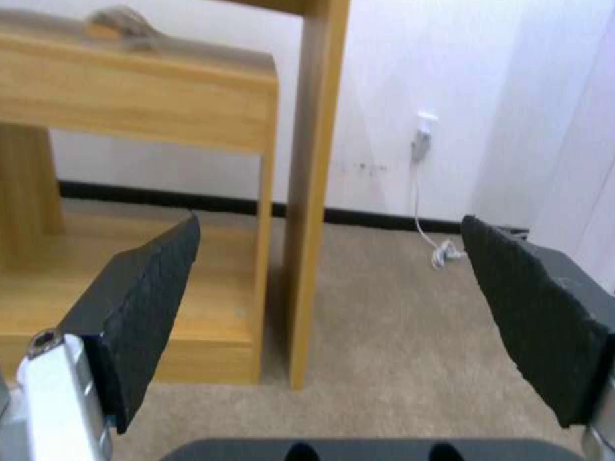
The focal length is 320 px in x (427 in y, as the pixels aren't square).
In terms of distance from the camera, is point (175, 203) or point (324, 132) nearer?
point (324, 132)

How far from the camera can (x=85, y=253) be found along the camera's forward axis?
792 mm

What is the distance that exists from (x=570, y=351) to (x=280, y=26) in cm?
113.5

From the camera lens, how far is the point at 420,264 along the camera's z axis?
1194mm

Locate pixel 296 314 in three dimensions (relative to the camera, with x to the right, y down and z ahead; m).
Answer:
(-0.024, 0.131, 0.664)

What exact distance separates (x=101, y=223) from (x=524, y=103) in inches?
59.42

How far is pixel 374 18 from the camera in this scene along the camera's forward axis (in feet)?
3.570

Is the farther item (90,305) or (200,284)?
(200,284)

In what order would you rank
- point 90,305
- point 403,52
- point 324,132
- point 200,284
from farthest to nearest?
point 403,52 > point 200,284 > point 324,132 > point 90,305

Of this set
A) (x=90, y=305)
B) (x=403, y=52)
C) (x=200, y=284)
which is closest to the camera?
(x=90, y=305)

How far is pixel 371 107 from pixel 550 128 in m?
0.756

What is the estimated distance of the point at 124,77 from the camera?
1.544 ft

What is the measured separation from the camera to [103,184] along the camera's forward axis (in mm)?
1153

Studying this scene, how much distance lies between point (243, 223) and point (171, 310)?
3.787 feet

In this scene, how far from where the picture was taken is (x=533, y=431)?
2.386ft

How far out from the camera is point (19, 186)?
2.428ft

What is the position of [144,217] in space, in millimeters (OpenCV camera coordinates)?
(-584, -33, 1142)

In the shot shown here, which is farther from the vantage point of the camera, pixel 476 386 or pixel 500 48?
pixel 500 48

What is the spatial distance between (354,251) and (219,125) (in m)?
0.769

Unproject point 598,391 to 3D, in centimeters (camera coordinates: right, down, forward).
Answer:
(6.7, 2.8, 7.4)

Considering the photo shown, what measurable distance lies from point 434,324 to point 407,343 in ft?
0.423

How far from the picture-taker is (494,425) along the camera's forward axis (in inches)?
28.68

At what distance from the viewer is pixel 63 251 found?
788mm
